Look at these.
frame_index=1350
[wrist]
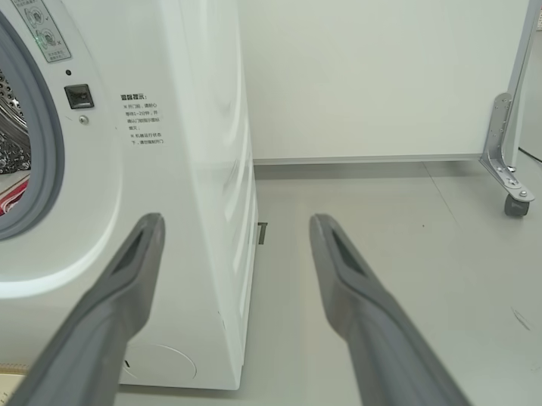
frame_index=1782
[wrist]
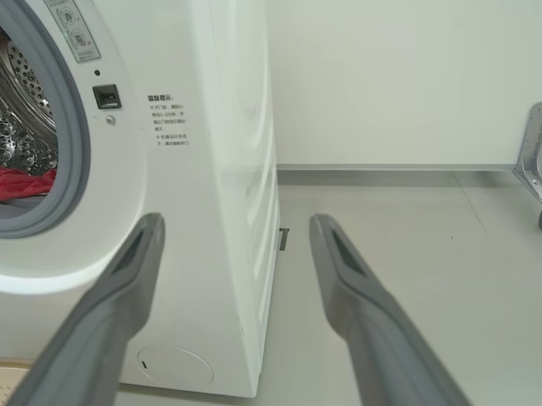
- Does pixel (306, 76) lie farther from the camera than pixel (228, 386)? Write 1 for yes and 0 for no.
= 1
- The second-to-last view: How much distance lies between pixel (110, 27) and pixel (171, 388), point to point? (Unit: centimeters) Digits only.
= 50.3
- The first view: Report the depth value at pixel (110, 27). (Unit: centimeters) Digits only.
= 26.2
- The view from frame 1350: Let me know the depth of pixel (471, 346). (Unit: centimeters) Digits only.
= 60.5
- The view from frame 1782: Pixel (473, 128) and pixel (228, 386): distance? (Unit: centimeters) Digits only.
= 77.5
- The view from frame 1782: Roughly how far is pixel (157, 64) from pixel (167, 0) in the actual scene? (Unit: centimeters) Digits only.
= 4.3
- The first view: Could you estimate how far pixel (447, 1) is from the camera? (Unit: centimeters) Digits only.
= 78.8
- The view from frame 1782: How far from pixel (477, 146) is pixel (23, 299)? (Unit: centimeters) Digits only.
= 96.3
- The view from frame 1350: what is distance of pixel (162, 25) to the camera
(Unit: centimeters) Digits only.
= 26.4
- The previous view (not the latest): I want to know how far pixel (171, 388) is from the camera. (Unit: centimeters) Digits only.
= 54.3
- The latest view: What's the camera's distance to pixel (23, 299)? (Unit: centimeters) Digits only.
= 42.9
